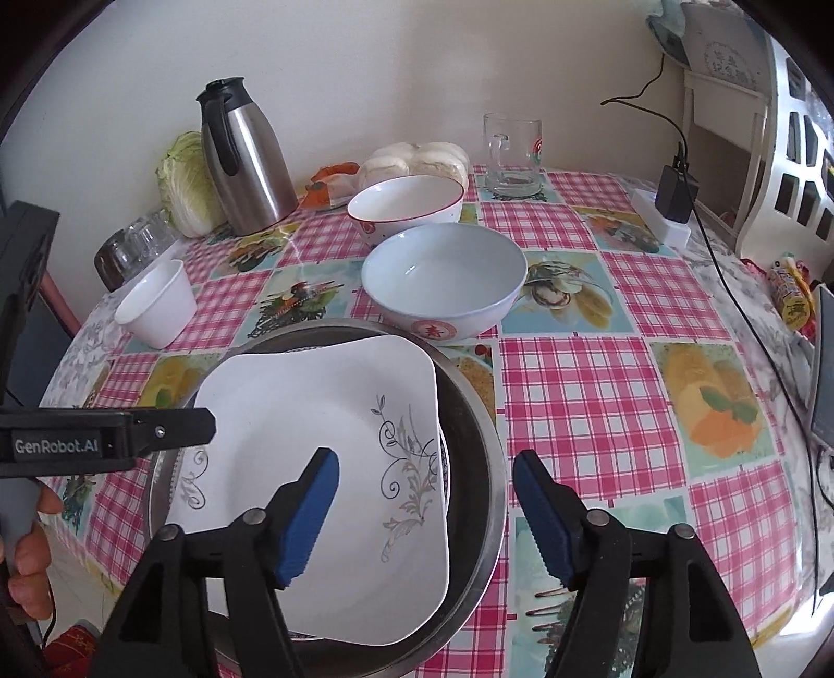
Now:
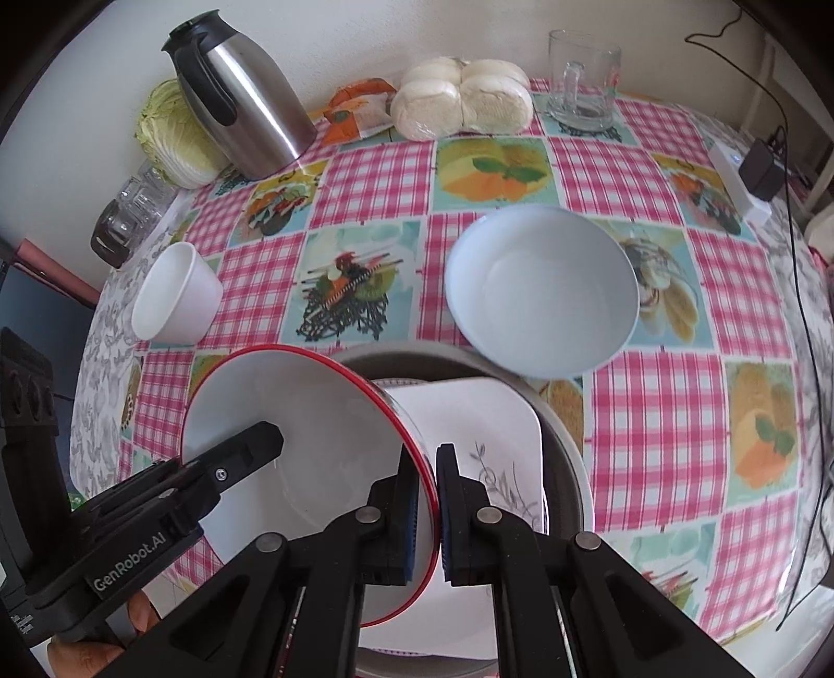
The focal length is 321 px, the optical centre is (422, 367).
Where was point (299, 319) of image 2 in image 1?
[252, 327]
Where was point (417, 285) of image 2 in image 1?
[351, 300]
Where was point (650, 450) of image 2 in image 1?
[574, 419]
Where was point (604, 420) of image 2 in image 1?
[518, 393]
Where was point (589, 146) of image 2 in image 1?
[515, 205]
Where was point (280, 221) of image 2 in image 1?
[254, 262]
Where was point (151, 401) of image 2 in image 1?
[110, 394]
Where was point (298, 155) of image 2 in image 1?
[280, 219]
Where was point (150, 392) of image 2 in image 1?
[112, 387]
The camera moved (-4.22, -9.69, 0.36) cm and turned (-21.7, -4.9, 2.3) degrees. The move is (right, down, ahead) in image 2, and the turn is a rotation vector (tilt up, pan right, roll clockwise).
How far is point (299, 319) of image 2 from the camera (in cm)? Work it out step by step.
Same point in image 1: (252, 327)
Lens distortion: too large to triangulate
Depth: about 26.0 cm
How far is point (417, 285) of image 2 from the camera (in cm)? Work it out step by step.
Same point in image 1: (351, 300)
Lens distortion: small
Corrected for the turn = (351, 300) rotated by (21.7, 4.9, -2.3) degrees = (364, 160)
Parallax in y = 160 - 285 = -125 px
Pixels from centre = 160 - 367 = -207 px
Depth = (focal length * move down - pixels from centre * move ahead) / parallax = (321 * (-9.69) - (-207) * 0.36) / (-125) = (-3110.49 - (-74.52)) / (-125) = -3035.97 / (-125) = 24.3 cm
